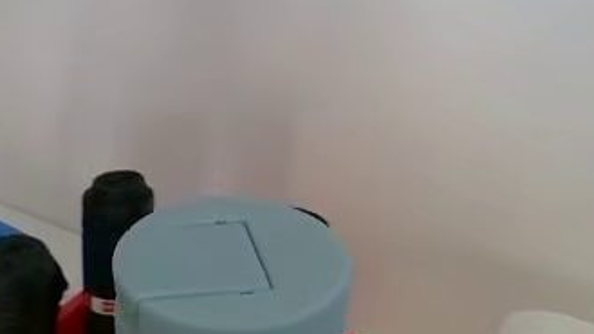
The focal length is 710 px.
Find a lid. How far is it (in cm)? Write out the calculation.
Pixel: (233, 287)
Opposite edges: (118, 306), (347, 306)
Apparent size = 347 - 118 = 229 px
Actual size ≈ 4.4 cm
Distance from the camera = focal length * actual size / apparent size = 710 * 4.4 / 229 = 13.6 cm
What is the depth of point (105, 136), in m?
0.591
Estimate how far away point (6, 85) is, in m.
0.624
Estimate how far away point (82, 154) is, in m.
0.611
